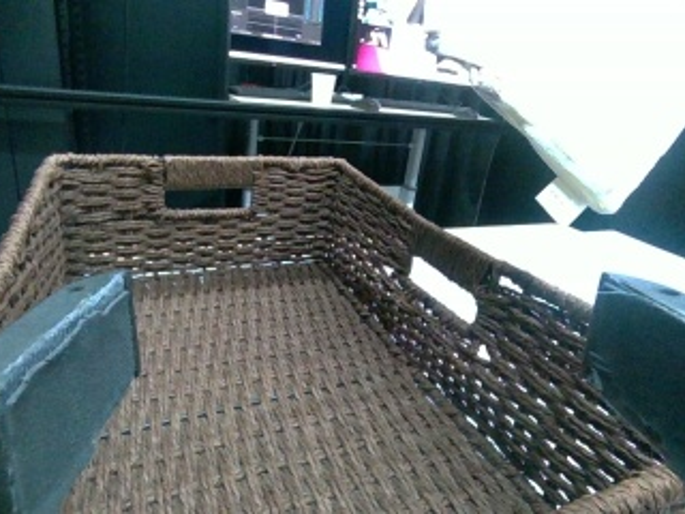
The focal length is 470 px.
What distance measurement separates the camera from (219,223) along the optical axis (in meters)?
0.44

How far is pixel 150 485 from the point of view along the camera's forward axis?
0.768 ft

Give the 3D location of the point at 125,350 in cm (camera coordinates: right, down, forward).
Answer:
(-4.0, 1.7, 8.3)

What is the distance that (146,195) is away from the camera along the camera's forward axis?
397 millimetres

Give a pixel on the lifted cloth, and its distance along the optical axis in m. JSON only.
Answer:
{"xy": [583, 97], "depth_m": 0.222}

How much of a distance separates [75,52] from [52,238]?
1063mm

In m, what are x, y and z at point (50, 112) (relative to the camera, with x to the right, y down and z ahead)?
(-0.730, -0.361, 1.116)

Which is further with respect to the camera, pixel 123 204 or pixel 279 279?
pixel 279 279

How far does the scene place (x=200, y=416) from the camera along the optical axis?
0.28 meters

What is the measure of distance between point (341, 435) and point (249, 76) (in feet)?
4.85

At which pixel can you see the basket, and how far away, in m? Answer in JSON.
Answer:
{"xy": [294, 375], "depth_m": 0.332}

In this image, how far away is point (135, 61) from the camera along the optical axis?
1.16 m

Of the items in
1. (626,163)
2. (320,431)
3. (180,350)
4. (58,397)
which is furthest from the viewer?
(180,350)

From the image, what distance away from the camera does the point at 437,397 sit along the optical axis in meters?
0.33

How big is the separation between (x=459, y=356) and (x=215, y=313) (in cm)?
20.0

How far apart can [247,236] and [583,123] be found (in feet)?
1.02

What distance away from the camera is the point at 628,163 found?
21.7 centimetres

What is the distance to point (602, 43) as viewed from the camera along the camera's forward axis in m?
0.23

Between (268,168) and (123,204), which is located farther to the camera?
(268,168)
